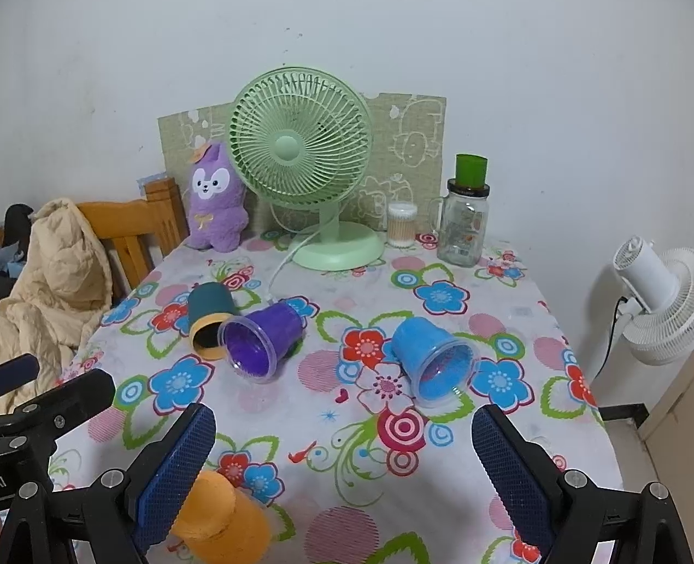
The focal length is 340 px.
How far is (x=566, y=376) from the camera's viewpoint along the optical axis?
34.0 cm

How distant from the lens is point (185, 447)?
81 millimetres

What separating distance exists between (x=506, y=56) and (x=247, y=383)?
27.55 inches

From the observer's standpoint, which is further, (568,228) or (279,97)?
(568,228)

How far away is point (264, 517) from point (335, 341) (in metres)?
0.23

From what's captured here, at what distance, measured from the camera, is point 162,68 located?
54.0 cm

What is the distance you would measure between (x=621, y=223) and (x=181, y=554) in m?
0.98

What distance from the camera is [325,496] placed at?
0.24 metres

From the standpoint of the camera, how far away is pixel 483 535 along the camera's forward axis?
0.650ft

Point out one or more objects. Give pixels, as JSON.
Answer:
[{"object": "teal cup", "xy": [209, 323]}, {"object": "purple cup", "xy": [261, 340]}, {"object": "blue cup", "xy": [430, 364]}]

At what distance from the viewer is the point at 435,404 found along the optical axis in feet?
1.06

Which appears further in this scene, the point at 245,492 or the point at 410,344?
the point at 410,344

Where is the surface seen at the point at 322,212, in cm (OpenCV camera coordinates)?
(-4.3, -12.2, 58.1)

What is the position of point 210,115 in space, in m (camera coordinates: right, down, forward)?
(-0.281, -0.354, 0.601)

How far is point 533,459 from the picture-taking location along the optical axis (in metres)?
0.07

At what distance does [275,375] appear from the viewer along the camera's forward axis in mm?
363

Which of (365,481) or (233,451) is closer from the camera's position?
(365,481)

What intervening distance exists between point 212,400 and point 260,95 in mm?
396
